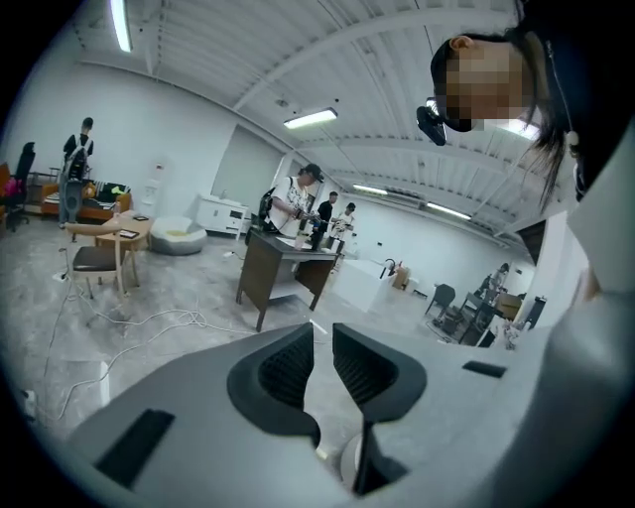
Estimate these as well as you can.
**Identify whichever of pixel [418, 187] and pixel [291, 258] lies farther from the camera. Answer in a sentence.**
It's pixel [418, 187].

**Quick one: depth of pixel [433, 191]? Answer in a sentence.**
That's 9.6 feet.

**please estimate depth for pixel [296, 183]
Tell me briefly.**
4.7 feet or so.

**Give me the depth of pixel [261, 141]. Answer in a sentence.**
It's 9.6 feet away.

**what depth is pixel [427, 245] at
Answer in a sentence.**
It's about 12.9 feet away.

